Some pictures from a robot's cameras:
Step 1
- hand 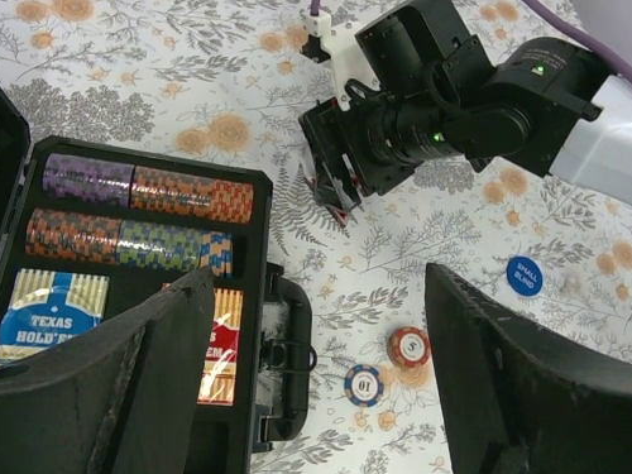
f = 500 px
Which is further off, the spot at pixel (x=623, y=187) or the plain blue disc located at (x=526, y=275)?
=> The plain blue disc located at (x=526, y=275)
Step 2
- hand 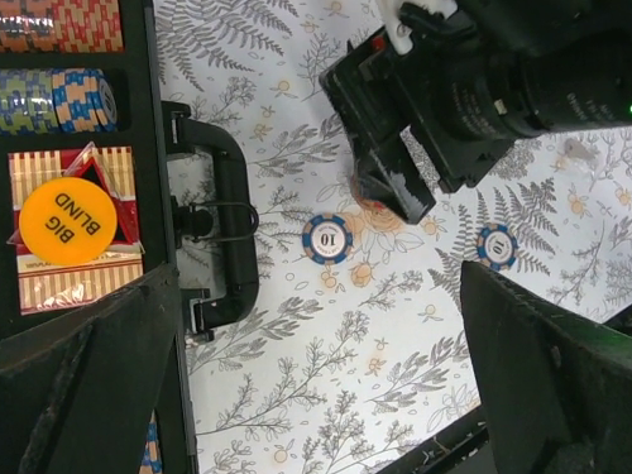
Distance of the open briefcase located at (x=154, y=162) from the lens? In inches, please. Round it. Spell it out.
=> Twelve inches
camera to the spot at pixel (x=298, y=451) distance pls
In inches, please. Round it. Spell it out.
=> Fourteen inches
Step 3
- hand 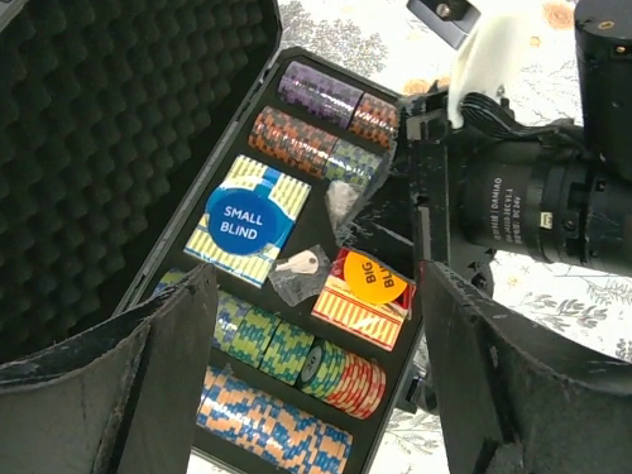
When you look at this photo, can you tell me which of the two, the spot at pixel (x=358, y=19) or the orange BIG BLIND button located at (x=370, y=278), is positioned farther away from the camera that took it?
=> The spot at pixel (x=358, y=19)
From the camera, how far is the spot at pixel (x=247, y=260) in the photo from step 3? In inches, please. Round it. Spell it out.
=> Fifteen inches
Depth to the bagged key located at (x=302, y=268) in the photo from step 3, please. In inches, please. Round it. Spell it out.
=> Fifteen inches
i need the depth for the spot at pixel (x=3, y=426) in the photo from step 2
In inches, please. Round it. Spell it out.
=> Three inches
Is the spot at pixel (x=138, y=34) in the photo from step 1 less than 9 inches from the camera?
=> Nope
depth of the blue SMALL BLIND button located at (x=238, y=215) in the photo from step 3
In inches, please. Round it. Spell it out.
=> Fifteen inches
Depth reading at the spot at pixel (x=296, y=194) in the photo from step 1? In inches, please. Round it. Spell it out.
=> Twenty-one inches
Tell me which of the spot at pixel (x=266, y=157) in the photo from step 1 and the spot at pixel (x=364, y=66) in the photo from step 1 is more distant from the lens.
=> The spot at pixel (x=266, y=157) in the photo from step 1
